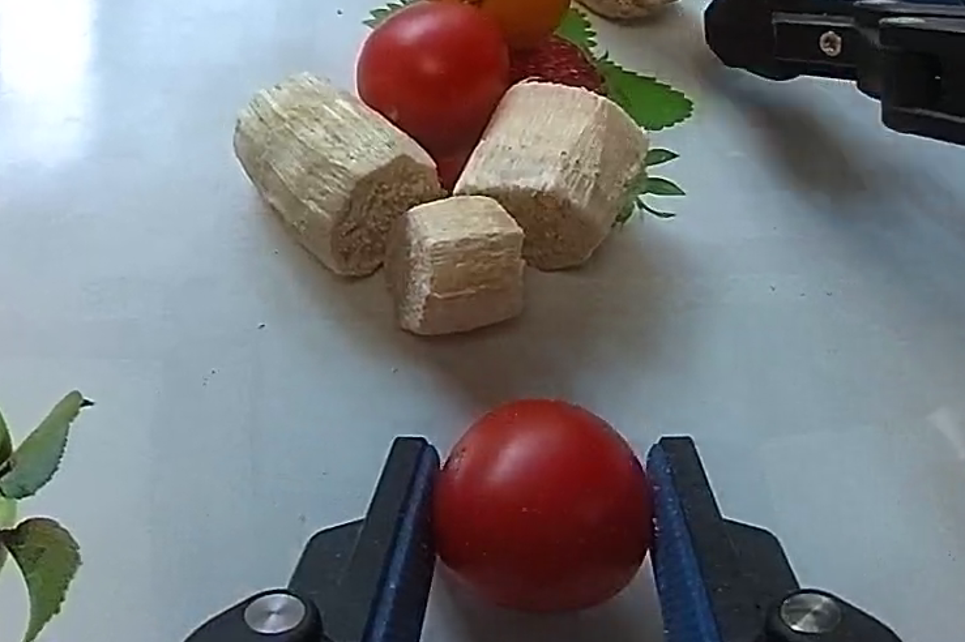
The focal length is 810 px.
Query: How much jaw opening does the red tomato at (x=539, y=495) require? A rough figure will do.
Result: 3 cm
